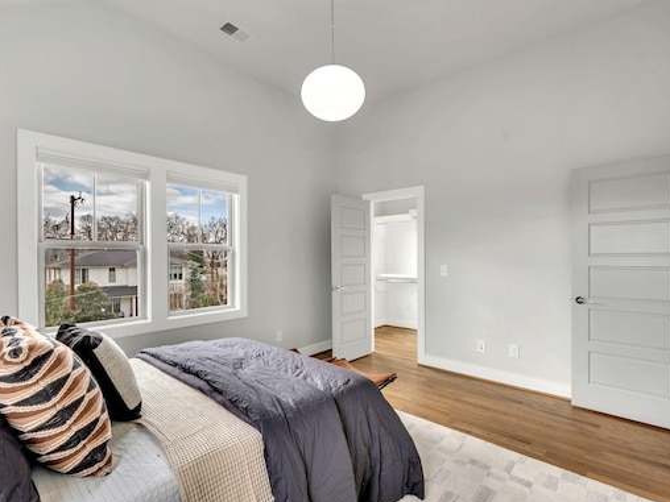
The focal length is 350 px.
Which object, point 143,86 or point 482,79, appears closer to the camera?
point 143,86

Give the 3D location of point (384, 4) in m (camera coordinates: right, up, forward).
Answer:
(0.37, 1.85, 2.71)

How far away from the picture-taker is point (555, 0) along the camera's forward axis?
8.79 ft

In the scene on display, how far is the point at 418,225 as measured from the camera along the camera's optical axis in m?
4.02

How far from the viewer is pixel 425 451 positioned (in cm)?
221

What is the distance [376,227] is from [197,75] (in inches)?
155

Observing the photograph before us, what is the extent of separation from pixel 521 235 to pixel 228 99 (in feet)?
10.3

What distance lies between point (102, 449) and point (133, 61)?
3.02 m

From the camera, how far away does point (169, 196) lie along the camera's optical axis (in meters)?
3.29

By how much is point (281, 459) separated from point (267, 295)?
265 centimetres

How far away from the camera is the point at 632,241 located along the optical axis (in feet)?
8.79

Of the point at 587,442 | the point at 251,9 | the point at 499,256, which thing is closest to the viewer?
the point at 587,442

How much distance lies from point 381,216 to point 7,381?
5695 mm

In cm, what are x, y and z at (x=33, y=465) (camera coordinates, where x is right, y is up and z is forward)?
(-90, -65, 104)

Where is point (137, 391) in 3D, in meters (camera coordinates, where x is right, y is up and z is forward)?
(-0.81, -0.58, 1.43)

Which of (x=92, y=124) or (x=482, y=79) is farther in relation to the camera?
(x=482, y=79)

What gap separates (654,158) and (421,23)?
204 centimetres

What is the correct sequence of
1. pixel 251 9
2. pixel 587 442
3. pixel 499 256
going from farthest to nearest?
pixel 499 256 → pixel 251 9 → pixel 587 442

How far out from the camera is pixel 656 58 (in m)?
2.68

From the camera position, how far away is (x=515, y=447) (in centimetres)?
227

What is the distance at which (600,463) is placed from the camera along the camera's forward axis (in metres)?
2.11

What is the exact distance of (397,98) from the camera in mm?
4187
